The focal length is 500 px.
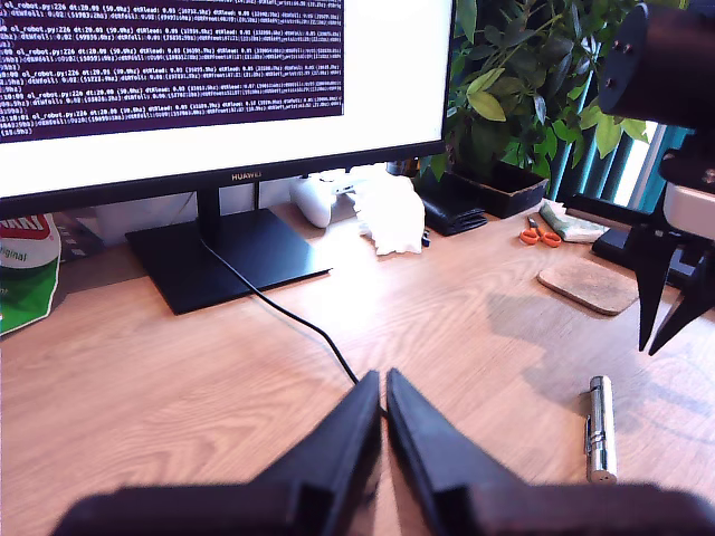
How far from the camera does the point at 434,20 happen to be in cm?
57.6

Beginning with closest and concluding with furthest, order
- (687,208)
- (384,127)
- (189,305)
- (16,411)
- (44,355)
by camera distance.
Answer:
(687,208) < (16,411) < (44,355) < (189,305) < (384,127)

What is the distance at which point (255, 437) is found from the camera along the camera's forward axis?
1.236ft

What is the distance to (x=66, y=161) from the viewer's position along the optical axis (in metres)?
0.410

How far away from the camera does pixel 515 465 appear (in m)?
0.378

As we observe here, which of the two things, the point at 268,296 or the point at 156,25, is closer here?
the point at 156,25

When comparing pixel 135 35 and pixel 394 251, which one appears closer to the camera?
pixel 135 35

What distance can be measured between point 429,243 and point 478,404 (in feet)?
0.955

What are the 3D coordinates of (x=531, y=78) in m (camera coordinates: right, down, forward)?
(0.214, -0.266, 0.676)

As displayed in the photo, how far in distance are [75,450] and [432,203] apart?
0.536 m

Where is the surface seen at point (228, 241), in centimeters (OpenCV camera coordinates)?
(-17.2, -4.4, 61.6)

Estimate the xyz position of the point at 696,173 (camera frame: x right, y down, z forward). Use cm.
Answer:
(16.9, -5.4, 26.4)

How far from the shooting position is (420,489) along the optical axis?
84mm

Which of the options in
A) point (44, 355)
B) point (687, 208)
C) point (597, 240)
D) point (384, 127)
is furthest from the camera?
point (597, 240)

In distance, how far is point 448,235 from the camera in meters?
0.706

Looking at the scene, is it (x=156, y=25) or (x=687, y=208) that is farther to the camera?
(x=156, y=25)

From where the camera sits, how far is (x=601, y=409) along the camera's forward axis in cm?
41.3

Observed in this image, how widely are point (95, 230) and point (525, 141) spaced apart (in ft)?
1.995

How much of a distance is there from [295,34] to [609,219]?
33.0cm

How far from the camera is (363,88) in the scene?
0.553 metres

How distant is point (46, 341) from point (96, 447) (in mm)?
143

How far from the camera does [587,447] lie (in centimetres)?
39.1

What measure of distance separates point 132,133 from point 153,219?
21.0 cm
